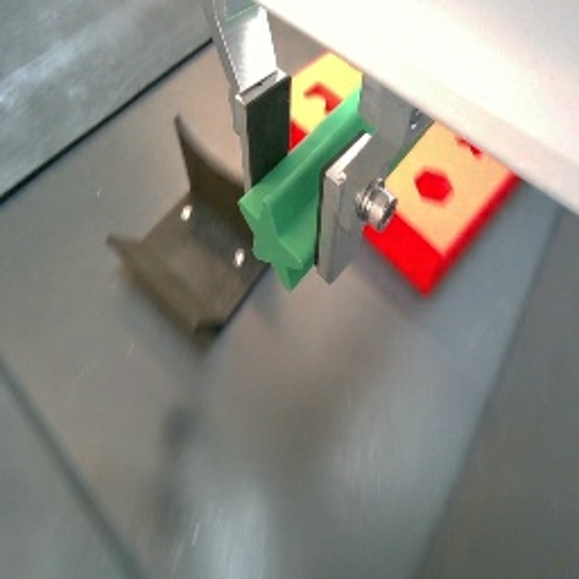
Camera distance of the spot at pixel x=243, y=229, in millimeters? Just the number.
358

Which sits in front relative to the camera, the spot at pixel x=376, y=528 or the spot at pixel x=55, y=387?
spot at pixel x=376, y=528

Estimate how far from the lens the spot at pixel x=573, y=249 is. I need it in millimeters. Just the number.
317

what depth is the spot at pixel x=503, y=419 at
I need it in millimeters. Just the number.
257

